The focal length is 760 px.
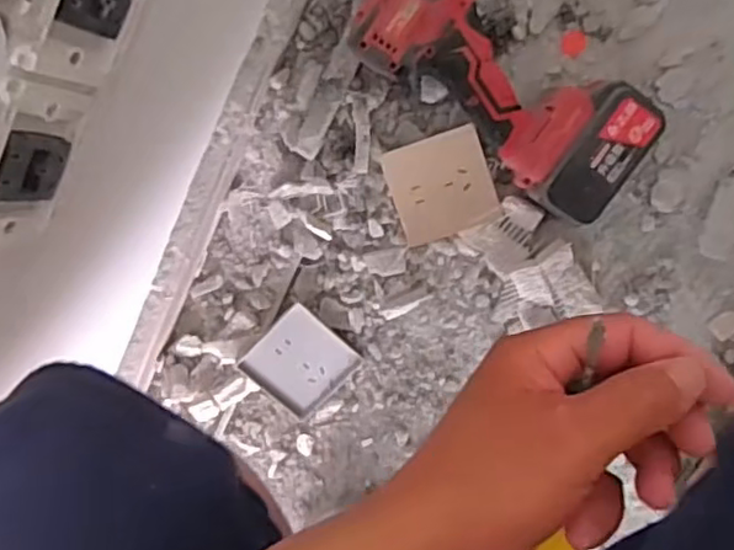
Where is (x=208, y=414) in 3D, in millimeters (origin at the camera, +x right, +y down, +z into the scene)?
(-148, 130, 710)

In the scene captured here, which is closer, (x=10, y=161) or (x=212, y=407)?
(x=10, y=161)

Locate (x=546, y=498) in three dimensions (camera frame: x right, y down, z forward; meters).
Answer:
(0.060, 0.075, 0.254)

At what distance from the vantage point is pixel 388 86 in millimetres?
651

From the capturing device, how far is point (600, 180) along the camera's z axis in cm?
59.2

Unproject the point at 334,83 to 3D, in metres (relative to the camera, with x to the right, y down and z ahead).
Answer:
(-0.027, -0.160, 0.633)

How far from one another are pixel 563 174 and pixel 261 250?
27.5 centimetres

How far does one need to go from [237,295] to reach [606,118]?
354mm

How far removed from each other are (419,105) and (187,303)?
0.279 m

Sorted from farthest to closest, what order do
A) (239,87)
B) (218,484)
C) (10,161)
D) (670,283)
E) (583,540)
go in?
(670,283) → (239,87) → (218,484) → (10,161) → (583,540)

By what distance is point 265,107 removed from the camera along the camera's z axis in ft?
2.147

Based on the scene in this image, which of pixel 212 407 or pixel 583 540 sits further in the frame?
pixel 212 407

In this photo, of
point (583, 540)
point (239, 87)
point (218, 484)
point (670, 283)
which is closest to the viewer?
point (583, 540)

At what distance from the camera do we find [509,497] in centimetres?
25.4

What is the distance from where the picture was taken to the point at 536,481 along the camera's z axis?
25.4cm

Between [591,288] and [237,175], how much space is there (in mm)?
329

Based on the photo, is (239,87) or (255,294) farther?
(255,294)

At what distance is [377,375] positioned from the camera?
0.715 metres

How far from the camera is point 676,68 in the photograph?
0.644m

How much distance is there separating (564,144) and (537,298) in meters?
0.145

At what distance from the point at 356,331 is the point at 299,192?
0.141m

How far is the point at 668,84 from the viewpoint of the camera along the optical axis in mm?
645

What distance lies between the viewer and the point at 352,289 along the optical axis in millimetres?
701
